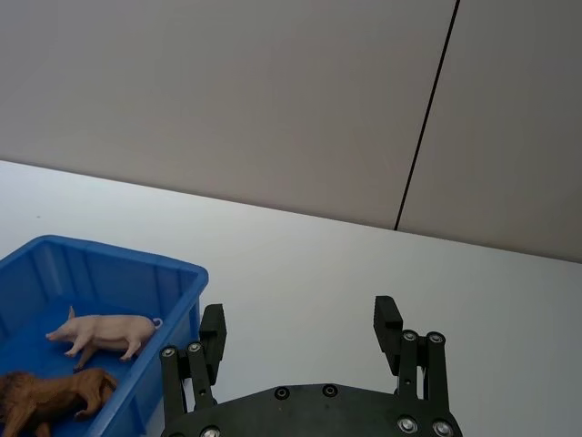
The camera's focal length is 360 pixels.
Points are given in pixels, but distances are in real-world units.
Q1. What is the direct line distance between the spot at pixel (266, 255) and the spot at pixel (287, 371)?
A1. 17.1 cm.

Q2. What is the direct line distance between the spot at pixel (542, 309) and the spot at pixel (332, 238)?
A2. 26.8 cm.

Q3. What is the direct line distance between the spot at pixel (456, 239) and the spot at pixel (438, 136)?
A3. 16.6 cm.

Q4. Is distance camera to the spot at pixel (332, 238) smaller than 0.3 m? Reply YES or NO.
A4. NO.

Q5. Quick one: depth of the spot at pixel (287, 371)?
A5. 32.9 cm.

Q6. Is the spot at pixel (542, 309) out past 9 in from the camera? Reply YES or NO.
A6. YES.

